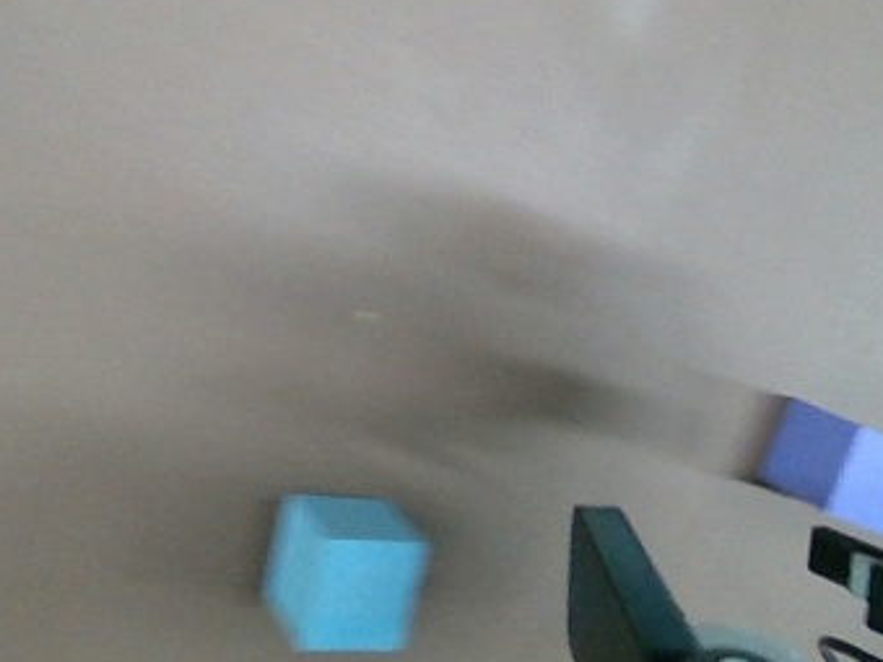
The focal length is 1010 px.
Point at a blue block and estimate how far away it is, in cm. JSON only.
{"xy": [349, 559], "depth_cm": 52.0}
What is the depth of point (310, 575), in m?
0.52
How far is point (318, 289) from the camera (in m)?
0.55
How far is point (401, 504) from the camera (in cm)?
58.2
